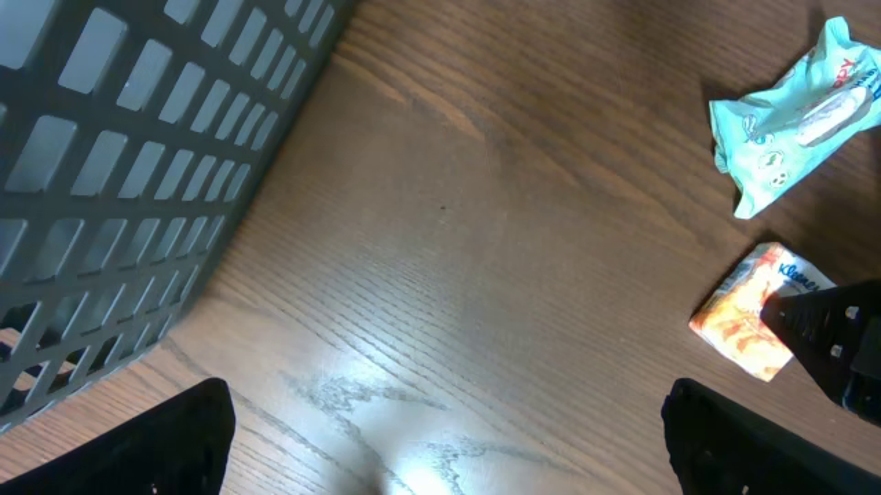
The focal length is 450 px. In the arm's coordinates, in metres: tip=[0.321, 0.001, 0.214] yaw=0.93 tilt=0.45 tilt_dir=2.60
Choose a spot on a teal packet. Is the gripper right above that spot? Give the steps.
Teal packet: pixel (790, 123)
Going straight down, the gripper lands at: (456, 294)
Gap right in the picture ≈ 0.200 m
Gap up in the picture ≈ 0.109 m
Picture right, in the arm's axes = (cos(yaw), sin(yaw)) = (cos(0.93), sin(0.93)) = (0.598, 0.802)
Picture up, in the arm's axes = (-sin(yaw), cos(yaw)) = (-0.802, 0.598)
Move = gap right × picture right + gap up × picture up = 0.200 × (0.598, 0.802) + 0.109 × (-0.802, 0.598) = (0.032, 0.226) m
Target = tip + move = (0.321, 0.001) + (0.032, 0.226) = (0.353, 0.227) m
Distance to move = √(0.032² + 0.226²) = 0.228 m
Lined up (within 0.02 m)? 0.228 ≥ 0.02, so no
